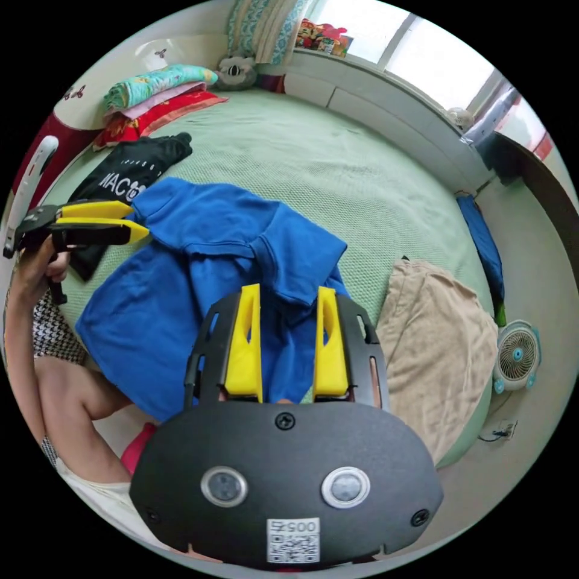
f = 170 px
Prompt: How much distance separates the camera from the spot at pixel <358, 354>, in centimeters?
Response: 7.2 cm

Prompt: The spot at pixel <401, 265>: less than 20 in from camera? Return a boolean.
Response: true

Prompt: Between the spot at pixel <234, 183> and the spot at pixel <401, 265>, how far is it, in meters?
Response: 0.388 m

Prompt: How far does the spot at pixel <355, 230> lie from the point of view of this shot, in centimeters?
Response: 34.5 cm

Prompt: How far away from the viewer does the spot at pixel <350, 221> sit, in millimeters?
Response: 353 mm

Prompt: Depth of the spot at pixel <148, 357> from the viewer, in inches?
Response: 7.5 in

